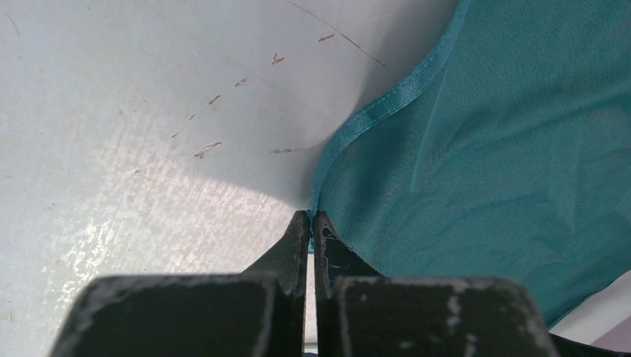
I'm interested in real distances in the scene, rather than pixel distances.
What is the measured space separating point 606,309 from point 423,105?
21.28 inches

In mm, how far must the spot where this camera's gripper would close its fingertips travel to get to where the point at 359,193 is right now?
29

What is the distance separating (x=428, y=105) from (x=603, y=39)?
0.103 meters

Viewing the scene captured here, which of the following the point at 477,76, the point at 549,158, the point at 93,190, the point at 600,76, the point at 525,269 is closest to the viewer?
the point at 93,190

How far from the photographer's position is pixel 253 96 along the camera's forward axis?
11.8cm

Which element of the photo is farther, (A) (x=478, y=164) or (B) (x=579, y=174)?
(B) (x=579, y=174)

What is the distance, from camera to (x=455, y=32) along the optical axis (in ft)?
0.428

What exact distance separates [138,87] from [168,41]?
1.8 centimetres

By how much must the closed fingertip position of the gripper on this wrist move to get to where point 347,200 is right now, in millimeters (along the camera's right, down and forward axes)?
(17, -7, 13)

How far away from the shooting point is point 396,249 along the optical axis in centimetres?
20.3

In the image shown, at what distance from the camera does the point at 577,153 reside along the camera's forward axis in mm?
214

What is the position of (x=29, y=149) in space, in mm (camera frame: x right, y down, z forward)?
(-95, -10, 104)

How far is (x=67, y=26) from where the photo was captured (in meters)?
0.090

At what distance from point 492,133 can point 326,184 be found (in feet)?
0.309

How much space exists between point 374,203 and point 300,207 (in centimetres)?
4.0

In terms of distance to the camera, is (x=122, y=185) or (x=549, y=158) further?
(x=549, y=158)

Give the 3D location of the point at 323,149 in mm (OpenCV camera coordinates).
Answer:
(3, -13, 142)

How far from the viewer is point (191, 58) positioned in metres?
0.105

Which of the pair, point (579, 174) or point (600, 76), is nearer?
point (600, 76)

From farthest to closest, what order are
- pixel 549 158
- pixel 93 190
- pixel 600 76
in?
pixel 549 158, pixel 600 76, pixel 93 190

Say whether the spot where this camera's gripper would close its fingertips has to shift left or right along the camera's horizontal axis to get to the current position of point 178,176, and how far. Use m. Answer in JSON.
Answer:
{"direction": "left", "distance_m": 0.054}

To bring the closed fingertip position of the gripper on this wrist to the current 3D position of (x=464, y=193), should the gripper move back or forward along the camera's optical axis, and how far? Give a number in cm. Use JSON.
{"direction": "forward", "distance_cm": 4.4}

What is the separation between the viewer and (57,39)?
9.1 cm

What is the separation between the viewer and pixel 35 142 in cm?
10.4

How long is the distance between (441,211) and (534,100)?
78 millimetres

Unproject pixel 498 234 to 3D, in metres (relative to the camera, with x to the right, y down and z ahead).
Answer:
(0.136, 0.041, 0.238)

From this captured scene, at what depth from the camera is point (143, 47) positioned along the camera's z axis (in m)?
0.099
